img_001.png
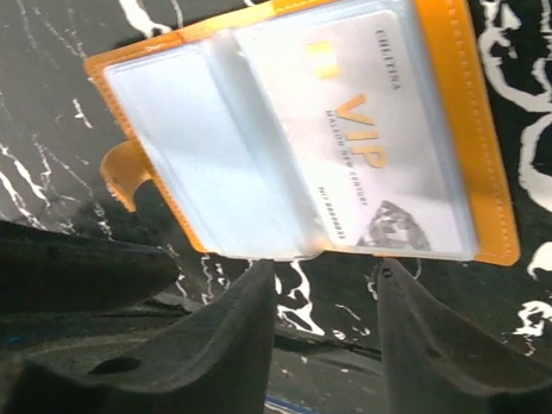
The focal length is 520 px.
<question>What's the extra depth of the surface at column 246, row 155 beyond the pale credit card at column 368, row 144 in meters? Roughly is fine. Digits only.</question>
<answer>0.03</answer>
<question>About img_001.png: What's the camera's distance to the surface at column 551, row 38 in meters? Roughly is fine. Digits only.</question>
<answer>0.12</answer>
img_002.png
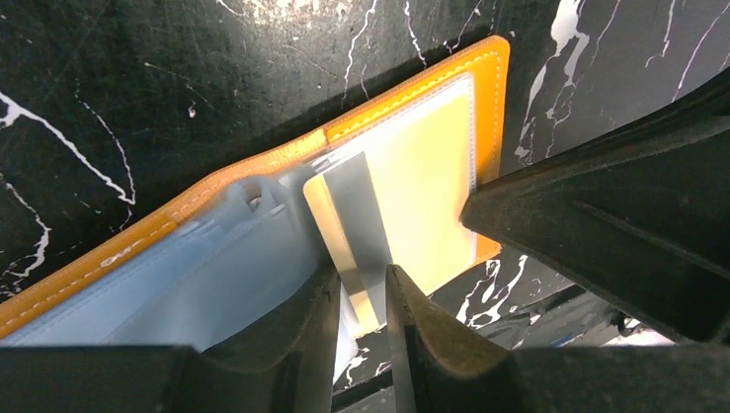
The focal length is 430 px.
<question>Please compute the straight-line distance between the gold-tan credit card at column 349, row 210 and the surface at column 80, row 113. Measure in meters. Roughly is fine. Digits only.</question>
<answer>0.07</answer>
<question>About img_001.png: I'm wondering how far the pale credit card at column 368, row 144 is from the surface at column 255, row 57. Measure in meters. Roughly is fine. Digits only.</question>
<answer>0.05</answer>
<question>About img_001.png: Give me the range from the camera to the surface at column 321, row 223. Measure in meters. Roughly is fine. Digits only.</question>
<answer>0.20</answer>
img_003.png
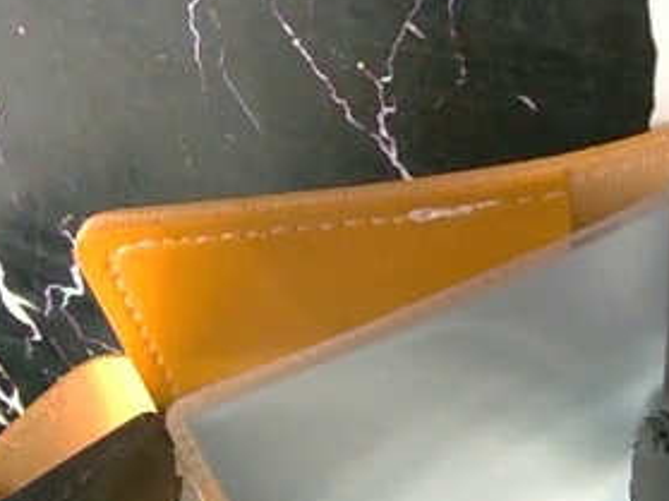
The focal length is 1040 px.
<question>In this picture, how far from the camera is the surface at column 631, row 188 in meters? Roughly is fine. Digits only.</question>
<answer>0.12</answer>
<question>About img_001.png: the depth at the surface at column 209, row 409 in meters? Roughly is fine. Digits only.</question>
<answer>0.07</answer>
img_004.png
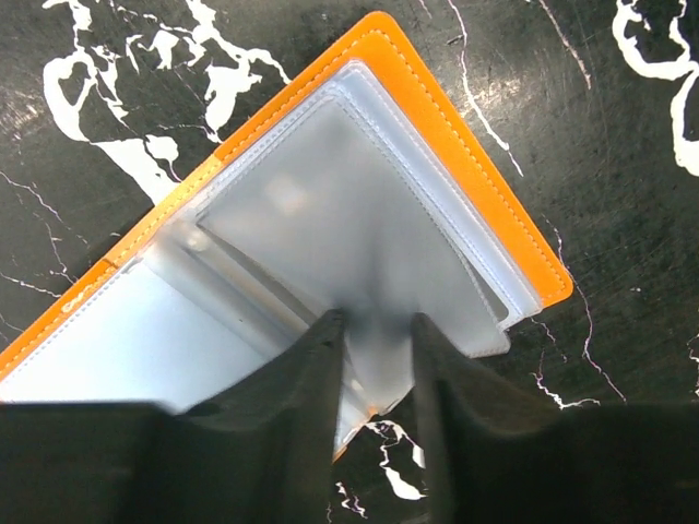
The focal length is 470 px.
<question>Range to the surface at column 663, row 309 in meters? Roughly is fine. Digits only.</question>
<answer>0.16</answer>
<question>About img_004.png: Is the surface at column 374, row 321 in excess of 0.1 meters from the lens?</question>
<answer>yes</answer>
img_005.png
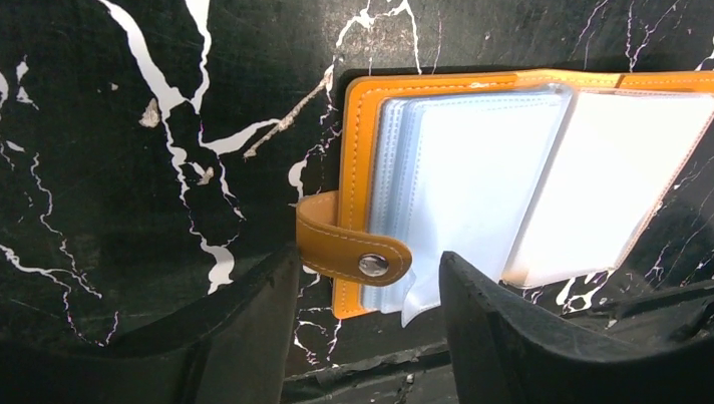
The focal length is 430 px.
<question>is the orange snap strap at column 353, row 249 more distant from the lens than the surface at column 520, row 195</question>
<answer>no</answer>
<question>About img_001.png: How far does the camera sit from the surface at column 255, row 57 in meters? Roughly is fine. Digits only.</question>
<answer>0.17</answer>
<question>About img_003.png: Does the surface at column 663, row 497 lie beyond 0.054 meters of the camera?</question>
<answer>yes</answer>
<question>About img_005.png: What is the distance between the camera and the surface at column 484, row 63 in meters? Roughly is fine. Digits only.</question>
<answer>0.14</answer>
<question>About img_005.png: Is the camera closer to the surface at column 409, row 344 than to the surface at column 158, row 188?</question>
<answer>no</answer>
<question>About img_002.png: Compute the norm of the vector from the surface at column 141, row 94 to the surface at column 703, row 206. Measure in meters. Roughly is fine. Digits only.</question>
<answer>0.14</answer>
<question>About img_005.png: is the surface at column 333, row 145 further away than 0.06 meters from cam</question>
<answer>yes</answer>
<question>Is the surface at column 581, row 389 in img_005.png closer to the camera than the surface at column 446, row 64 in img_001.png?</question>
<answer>yes</answer>
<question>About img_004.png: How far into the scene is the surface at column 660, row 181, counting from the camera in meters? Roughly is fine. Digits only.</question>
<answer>0.14</answer>
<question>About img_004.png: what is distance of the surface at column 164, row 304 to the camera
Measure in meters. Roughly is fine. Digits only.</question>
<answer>0.14</answer>
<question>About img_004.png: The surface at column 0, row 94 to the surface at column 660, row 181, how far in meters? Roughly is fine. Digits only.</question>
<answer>0.19</answer>
